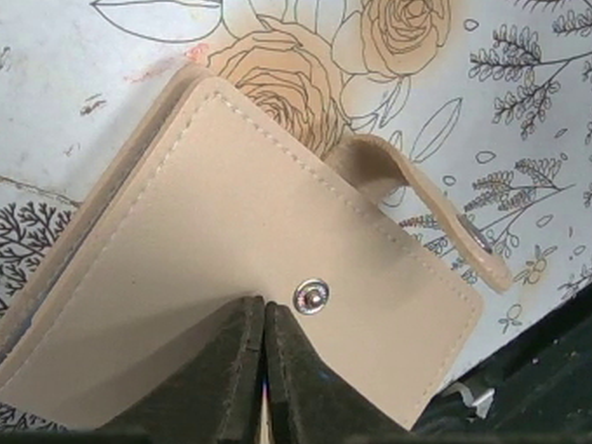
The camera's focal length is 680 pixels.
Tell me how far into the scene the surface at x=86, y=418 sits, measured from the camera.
5.4 inches
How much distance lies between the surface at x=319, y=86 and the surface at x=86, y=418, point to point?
3.5 inches
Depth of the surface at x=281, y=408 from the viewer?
3.4 inches
